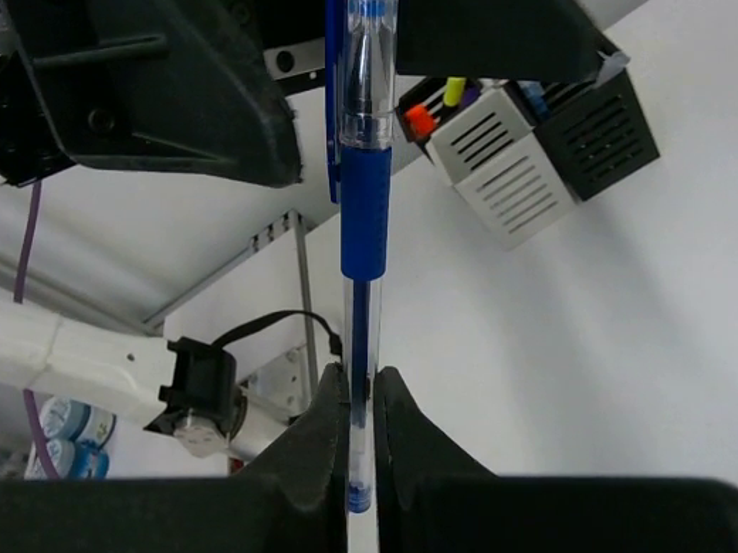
**Range to the surface at (189,129) in metres? Answer in JSON.**
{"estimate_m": 0.114}

**Range to the surface at (142,314) in metres? Answer in JSON.**
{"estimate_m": 0.943}

**Range to the surface at (666,193) in metres? Answer in JSON.**
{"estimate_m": 0.462}

**Range to the surface at (706,386) in metres? Answer in JSON.**
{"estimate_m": 0.371}

**Range to the surface at (186,523) in metres? Answer in JSON.**
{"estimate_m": 0.032}

**Range to the surface at (416,61) in metres? Answer in JSON.**
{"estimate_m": 0.171}

**Estimate the camera's range to the surface at (270,453). I need it in metres. Answer in JSON.**
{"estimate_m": 0.088}

**what is distance between the surface at (142,314) and the surface at (189,129)
I need it in metres. Answer in JSON.**
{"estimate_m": 0.903}

